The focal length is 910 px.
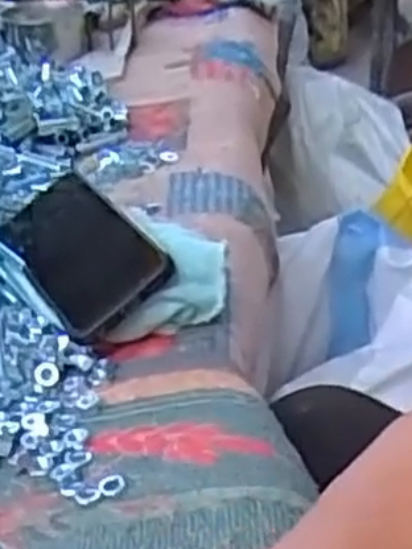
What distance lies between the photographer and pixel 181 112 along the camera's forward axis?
3.129 ft

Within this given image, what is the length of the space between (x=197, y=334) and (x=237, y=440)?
0.443 feet

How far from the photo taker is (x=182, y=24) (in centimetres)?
129.5

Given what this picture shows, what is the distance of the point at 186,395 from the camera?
1.607 feet

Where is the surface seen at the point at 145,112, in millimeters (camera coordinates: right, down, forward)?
(-65, -170, 982)

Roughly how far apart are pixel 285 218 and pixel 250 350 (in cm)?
87.7

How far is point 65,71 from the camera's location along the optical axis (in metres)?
1.036

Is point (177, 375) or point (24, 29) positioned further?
point (24, 29)

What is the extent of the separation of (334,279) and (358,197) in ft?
1.778

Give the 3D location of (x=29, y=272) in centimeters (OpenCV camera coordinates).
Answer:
(-11.6, -0.1, 59.5)

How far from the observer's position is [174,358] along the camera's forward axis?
53.5cm

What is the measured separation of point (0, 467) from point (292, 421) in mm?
166

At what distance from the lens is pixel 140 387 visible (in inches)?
19.90

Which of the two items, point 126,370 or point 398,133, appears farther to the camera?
point 398,133

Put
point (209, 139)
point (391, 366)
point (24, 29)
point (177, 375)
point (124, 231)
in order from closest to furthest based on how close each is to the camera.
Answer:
1. point (177, 375)
2. point (124, 231)
3. point (391, 366)
4. point (209, 139)
5. point (24, 29)

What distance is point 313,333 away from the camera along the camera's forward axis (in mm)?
971

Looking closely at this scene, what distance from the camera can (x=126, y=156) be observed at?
0.848 m

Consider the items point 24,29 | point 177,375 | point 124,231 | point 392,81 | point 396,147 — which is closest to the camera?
point 177,375

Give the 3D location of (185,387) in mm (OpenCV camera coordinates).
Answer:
(-11, 62, 499)

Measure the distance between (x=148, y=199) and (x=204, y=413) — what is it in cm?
34.0

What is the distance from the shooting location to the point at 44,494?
0.434m

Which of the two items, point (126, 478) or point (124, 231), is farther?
point (124, 231)

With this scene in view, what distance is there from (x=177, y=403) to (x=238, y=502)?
0.090 m
